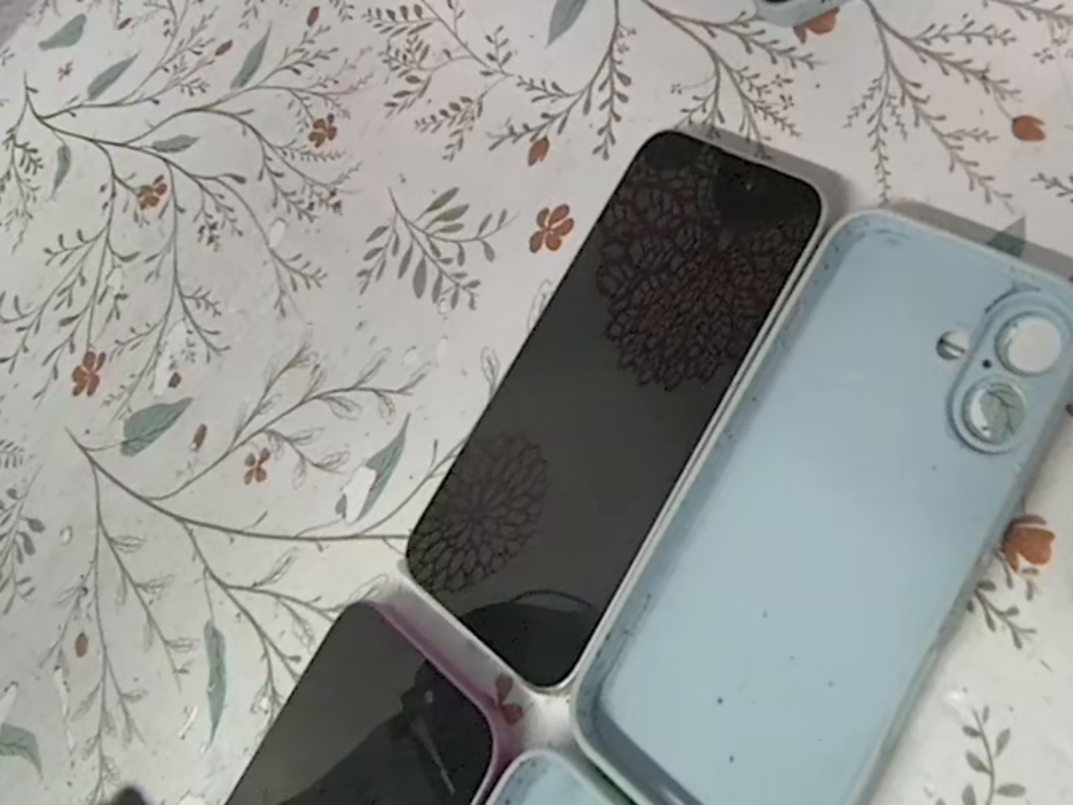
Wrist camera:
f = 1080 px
Turn this picture through a full turn: is the pale blue phone case seen at (747, 688) then on the right or left of it?
Answer:
right
To push the pale blue phone case seen at (747, 688) aside, should the gripper travel along the right or left part of the frame?
Answer:
right
